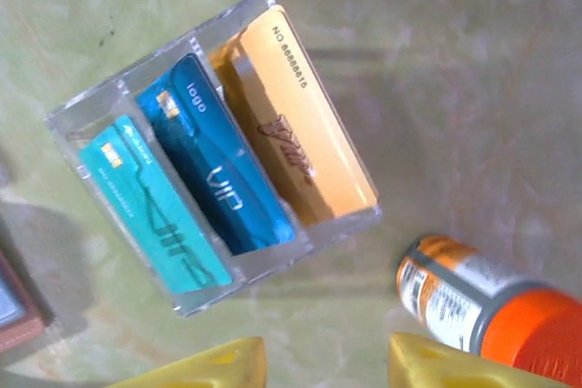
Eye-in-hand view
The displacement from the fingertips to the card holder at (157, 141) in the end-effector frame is 7.3 centimetres left, 2.2 centimetres up and 9.9 centimetres forward.
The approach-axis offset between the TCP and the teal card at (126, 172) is 9.1 centimetres.
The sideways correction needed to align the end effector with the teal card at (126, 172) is 8.6 centimetres left.
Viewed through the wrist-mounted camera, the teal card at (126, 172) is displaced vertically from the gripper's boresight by 1.1 centimetres up.
